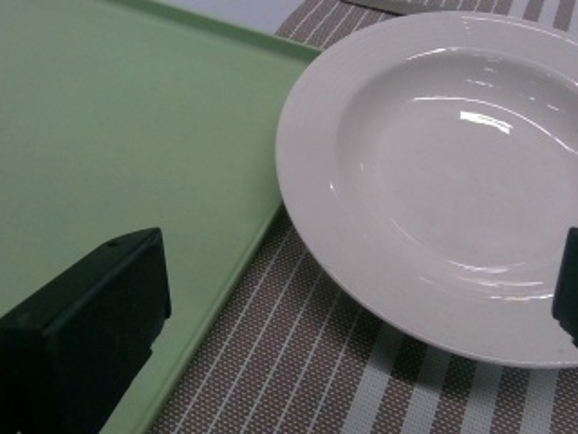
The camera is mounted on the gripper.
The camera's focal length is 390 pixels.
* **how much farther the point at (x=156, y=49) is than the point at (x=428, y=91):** 5.6cm.
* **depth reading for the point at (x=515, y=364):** 14.0cm.
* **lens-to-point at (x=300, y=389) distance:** 17.3cm.
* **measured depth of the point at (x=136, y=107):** 26.5cm.
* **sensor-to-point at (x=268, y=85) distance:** 26.7cm.
